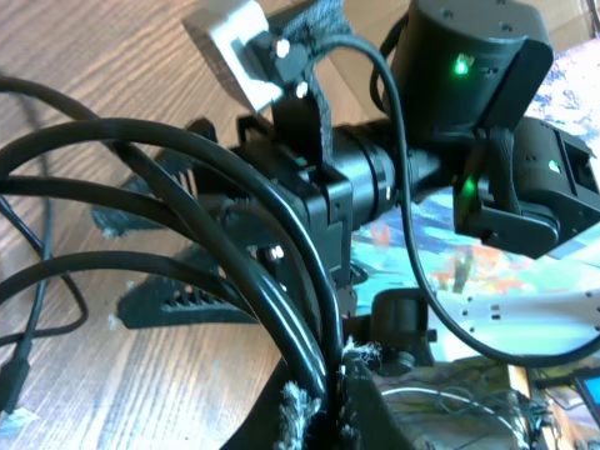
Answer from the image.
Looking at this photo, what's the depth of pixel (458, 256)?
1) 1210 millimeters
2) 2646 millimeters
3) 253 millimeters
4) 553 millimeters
1)

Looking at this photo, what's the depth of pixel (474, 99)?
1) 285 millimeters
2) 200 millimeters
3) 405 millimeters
2)

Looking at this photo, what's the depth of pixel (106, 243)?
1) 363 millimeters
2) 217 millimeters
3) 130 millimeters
1)

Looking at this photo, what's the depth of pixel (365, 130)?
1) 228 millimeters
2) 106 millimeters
1)

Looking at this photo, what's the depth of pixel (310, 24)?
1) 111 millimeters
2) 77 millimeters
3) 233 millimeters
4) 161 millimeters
4)

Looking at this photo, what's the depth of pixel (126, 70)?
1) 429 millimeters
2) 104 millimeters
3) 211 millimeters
1)

